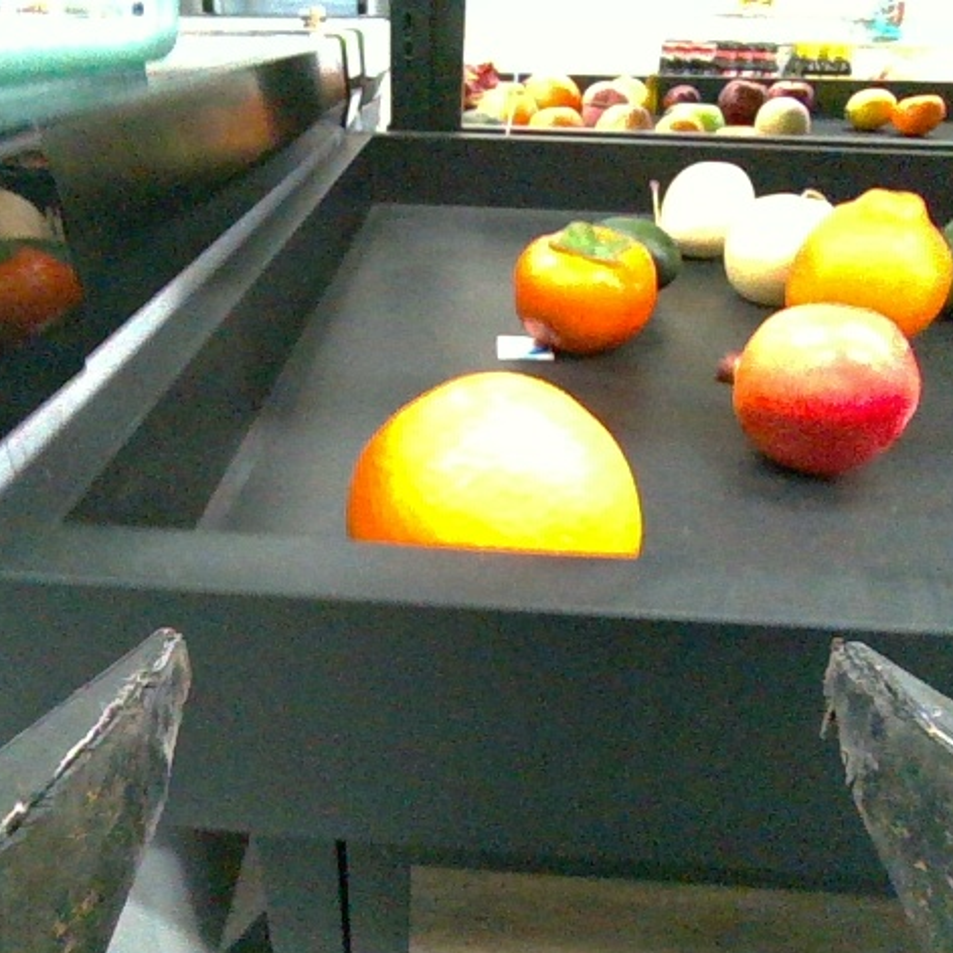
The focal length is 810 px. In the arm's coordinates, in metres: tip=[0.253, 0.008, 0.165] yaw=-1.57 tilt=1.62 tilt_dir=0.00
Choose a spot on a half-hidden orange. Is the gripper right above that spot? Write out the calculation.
Half-hidden orange: at (496, 464)
Spot straight below the gripper: below the image
Gap right in the image ~ 0.011 m
Gap up in the image ~ 0.126 m
Image right, in the arm's axes = (cos(yaw), sin(yaw)) = (cos(-1.57), sin(-1.57)) = (0.001, -1.000)
Image up, in the arm's axes = (-sin(yaw), cos(yaw)) = (1.000, 0.001)
Move = gap right * image right + gap up * image up = 0.011 * (0.001, -1.000) + 0.126 * (1.000, 0.001) = (0.126, -0.011) m
Target = tip + move = (0.253, 0.008) + (0.126, -0.011) = (0.379, -0.003) m
Length of the move = sqrt(0.126**2 + (-0.011)**2) = 0.126 m
Lined up (within 0.02 m)? 0.126 >= 0.02, so no
